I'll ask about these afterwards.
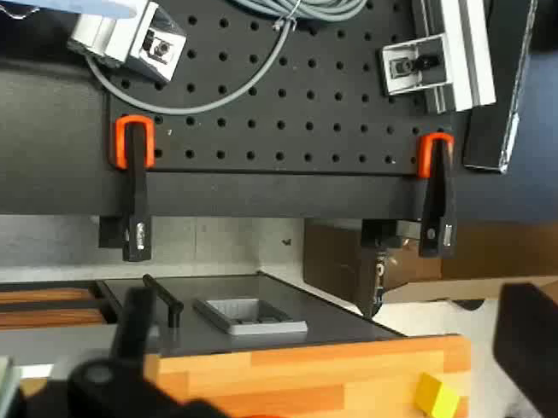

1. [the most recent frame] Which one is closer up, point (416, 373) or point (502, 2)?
Point (502, 2).
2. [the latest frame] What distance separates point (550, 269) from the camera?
119.8 centimeters.
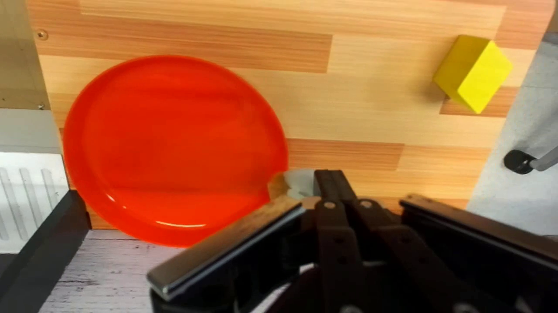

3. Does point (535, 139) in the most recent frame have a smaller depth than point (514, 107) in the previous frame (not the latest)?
No.
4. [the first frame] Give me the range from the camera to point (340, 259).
120.2 centimeters.
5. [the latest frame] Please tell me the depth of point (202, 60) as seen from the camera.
23.9 centimeters.
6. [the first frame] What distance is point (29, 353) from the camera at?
69.0 centimeters.
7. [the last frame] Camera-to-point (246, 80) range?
26.4 centimeters.
